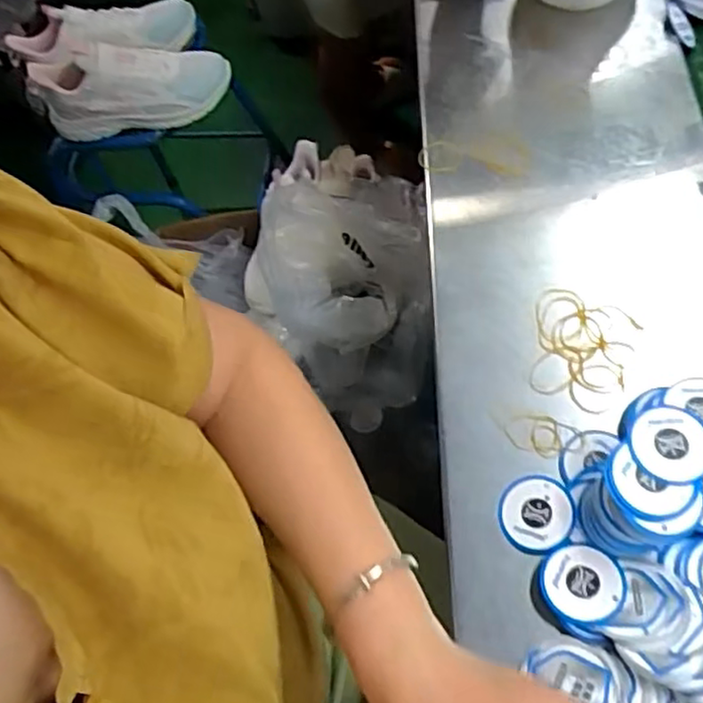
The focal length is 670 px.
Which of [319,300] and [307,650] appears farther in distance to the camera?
[319,300]

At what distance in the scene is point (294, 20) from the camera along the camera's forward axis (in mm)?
1641

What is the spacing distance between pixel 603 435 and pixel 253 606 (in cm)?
26.6

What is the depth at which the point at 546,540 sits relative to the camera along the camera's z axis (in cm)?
43.2

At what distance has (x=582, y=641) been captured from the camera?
404 mm

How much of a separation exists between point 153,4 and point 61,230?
2.940 ft

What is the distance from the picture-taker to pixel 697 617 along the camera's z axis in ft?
1.27

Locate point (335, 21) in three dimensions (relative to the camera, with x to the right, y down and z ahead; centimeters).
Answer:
(-2.5, -53.7, 109.3)

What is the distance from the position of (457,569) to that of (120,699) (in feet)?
0.73

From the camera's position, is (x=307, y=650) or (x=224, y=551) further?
(x=307, y=650)

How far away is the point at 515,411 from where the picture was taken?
484mm

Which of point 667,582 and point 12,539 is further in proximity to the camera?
point 667,582

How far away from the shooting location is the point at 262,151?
4.595 feet

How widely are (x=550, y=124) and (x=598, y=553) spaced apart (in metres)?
0.39

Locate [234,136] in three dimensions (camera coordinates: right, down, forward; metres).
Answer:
(-0.240, -0.441, 1.377)

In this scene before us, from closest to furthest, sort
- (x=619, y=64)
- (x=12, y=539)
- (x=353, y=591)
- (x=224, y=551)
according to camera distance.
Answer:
(x=12, y=539) → (x=224, y=551) → (x=353, y=591) → (x=619, y=64)

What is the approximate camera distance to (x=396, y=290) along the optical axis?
84.9 centimetres

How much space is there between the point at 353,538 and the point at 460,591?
0.11m

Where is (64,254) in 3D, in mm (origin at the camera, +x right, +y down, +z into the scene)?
(-116, -39, 272)

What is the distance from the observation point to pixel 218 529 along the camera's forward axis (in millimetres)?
321

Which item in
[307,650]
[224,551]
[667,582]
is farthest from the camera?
[307,650]

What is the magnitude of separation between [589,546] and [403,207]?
0.55 meters

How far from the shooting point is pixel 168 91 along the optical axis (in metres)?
0.95
